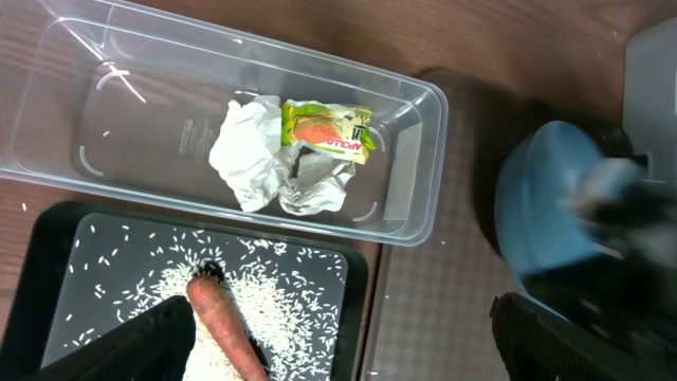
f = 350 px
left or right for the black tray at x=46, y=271 left
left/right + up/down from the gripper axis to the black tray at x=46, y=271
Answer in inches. 9.7 to the left, 4.4 down
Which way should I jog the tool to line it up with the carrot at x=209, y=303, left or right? left
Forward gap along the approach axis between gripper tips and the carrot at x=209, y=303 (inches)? 5.9
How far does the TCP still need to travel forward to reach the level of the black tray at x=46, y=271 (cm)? 15.3
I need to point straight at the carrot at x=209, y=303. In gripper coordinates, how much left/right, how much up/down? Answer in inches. 4.4 to the left, 5.6 down
